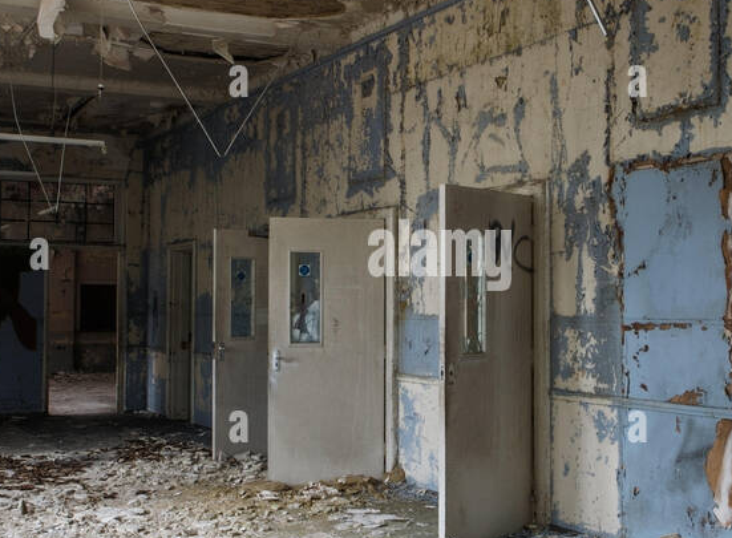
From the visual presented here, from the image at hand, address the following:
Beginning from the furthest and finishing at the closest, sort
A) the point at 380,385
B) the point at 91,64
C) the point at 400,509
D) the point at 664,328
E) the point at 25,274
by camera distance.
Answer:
1. the point at 25,274
2. the point at 91,64
3. the point at 380,385
4. the point at 400,509
5. the point at 664,328

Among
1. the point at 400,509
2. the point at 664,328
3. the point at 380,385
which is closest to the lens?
the point at 664,328

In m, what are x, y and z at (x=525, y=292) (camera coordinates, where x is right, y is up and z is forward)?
(0.93, -0.14, 5.96)

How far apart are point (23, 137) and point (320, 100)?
239 centimetres

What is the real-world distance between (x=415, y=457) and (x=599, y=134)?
9.51ft

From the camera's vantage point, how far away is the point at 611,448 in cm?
539

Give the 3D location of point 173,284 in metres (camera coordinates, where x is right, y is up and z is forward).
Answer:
(-2.15, -0.19, 11.92)

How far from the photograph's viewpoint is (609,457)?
5.40 m

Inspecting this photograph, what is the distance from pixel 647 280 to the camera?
5.17m

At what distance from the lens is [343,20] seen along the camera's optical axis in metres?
7.91

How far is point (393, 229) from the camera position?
7589 mm

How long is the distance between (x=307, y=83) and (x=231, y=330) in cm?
220

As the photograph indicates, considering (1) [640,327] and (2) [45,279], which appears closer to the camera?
(1) [640,327]

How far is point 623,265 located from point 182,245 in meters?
7.27

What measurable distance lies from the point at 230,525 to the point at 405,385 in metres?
1.95

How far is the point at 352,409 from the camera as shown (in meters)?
7.60

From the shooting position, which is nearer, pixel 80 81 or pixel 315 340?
pixel 315 340

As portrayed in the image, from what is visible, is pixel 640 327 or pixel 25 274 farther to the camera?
pixel 25 274

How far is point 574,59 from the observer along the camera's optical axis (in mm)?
5750

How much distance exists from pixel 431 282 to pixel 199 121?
4.42 m

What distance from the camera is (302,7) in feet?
25.2

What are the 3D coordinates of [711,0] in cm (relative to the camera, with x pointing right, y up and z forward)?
(162, 125, 483)

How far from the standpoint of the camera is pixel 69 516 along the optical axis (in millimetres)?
6386
